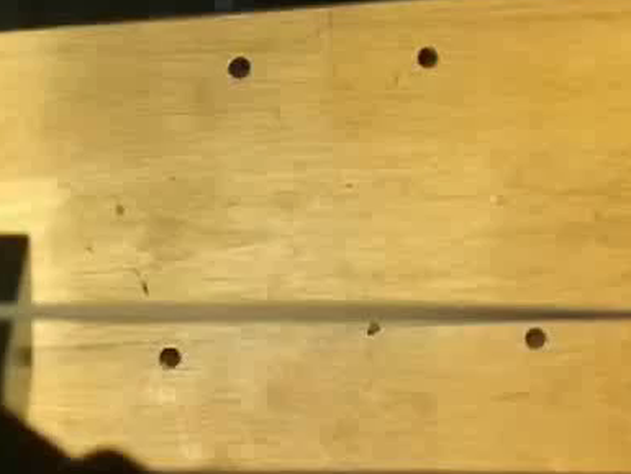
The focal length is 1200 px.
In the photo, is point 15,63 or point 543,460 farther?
point 543,460

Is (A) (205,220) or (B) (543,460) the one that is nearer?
(A) (205,220)

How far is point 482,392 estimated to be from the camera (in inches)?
21.89

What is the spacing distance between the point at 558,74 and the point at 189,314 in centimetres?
18.8

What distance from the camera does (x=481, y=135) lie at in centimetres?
52.8

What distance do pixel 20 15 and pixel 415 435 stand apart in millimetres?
825

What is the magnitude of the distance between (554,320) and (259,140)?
0.15 meters

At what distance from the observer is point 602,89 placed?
528mm

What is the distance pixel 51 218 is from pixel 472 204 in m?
0.18

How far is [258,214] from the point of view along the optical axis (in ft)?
1.73

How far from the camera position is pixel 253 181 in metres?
0.53

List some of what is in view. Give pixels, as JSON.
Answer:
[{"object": "pale rubber band", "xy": [351, 315]}]

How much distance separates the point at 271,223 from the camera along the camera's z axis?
530 mm

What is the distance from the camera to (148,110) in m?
0.51

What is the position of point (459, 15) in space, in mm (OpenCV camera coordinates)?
(60, -94, 515)

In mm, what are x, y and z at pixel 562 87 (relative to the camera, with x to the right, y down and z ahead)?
(103, -64, 526)

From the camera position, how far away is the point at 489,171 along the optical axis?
20.96 inches
